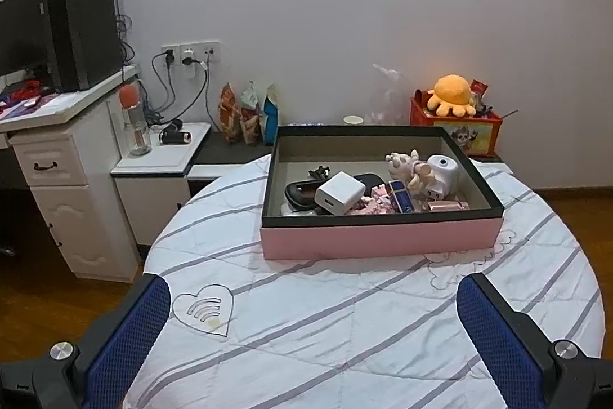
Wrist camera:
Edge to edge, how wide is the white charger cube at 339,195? 5.3 centimetres
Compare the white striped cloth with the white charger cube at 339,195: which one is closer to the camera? the white striped cloth
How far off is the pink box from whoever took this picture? 56.6 centimetres
